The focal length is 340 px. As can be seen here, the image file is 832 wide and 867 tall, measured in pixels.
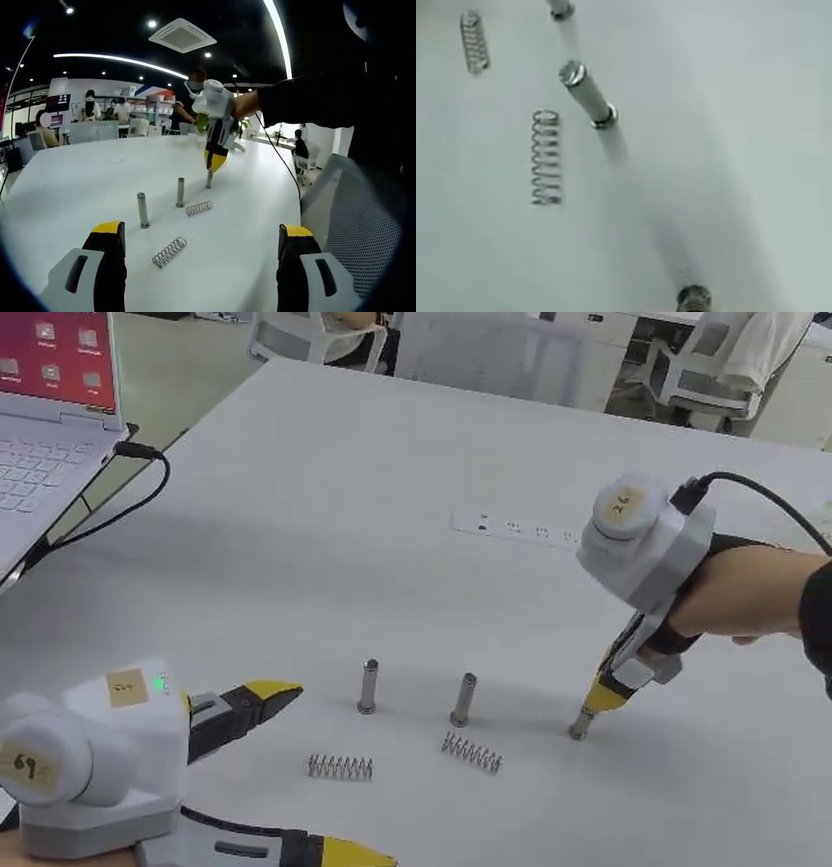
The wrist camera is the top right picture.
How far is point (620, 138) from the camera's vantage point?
0.187m

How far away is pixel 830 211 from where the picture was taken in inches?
6.12

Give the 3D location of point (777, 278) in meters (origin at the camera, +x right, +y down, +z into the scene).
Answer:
(0.079, 0.064, 0.154)

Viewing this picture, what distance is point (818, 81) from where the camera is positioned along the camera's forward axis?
0.173 m

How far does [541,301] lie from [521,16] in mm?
189

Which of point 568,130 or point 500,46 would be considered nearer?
point 568,130

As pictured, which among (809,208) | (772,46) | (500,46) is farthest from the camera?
(500,46)

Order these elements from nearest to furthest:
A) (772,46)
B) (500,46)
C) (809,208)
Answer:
(809,208), (772,46), (500,46)

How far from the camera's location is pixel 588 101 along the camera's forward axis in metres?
0.158

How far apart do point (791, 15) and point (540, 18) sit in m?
0.170

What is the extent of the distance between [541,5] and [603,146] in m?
0.119

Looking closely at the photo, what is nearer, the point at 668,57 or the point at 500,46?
the point at 668,57

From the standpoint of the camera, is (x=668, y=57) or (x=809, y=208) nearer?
(x=809, y=208)

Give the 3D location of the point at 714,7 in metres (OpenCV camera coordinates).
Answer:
(0.055, -0.097, 0.196)

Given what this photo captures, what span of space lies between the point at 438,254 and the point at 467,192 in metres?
0.048

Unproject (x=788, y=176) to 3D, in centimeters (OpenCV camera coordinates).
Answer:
(8.8, 1.1, 16.5)

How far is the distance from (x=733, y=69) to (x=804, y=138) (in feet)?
0.190

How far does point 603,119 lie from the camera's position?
18.6cm

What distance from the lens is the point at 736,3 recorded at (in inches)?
7.62

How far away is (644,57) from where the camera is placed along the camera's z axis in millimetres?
195

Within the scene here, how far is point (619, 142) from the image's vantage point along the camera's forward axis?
0.186 meters

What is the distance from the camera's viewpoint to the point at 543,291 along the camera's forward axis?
17.6 centimetres

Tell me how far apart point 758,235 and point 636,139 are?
8.3 centimetres
